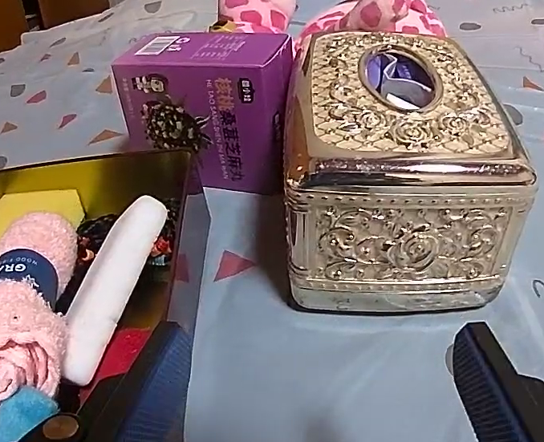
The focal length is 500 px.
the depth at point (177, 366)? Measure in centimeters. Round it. Estimated at 11 cm.
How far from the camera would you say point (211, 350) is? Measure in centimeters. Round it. I'd say 26 cm.
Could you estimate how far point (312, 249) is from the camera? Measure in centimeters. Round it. I'd say 24 cm.
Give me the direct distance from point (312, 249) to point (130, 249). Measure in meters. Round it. That's roughly 0.09 m.
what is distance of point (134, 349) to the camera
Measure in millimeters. Close to 219 mm.
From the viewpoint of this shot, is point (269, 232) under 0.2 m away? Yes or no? no
